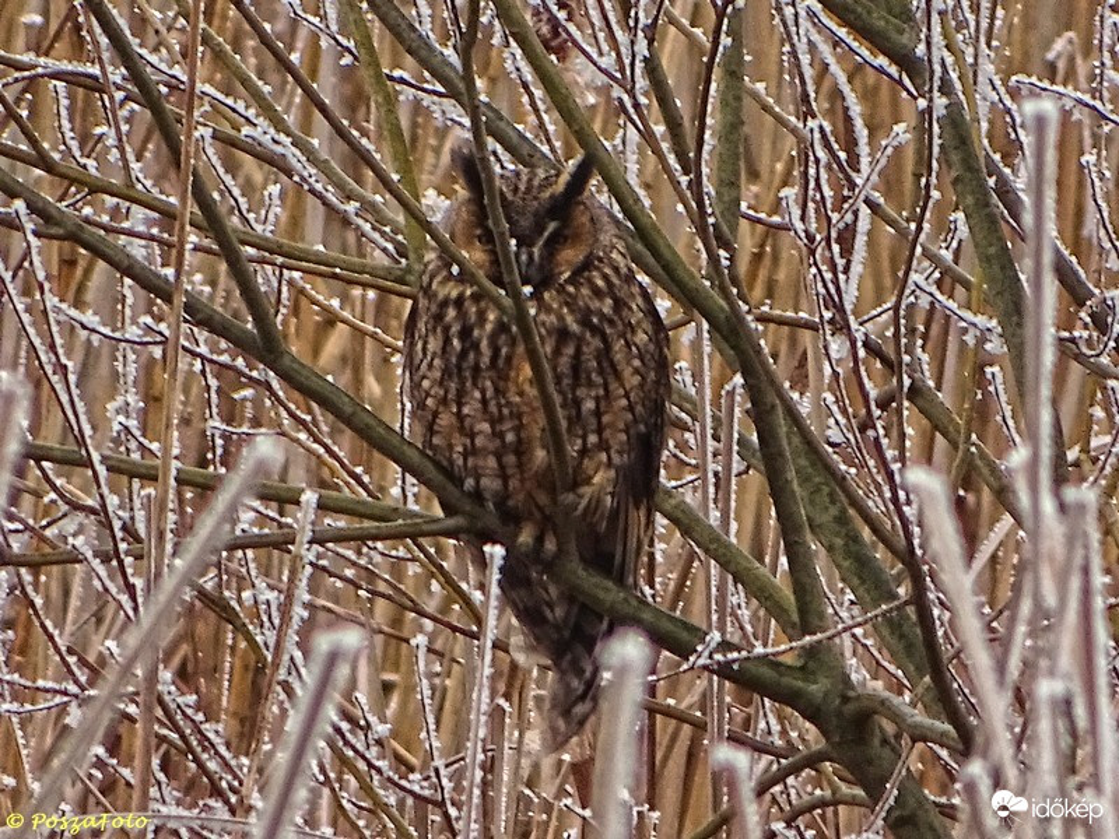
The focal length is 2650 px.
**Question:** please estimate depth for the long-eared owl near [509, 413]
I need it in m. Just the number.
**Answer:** 1.55

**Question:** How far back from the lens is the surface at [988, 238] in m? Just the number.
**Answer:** 1.27

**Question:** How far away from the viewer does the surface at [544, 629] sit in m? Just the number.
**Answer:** 1.61

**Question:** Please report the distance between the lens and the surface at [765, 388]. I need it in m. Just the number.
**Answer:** 1.22

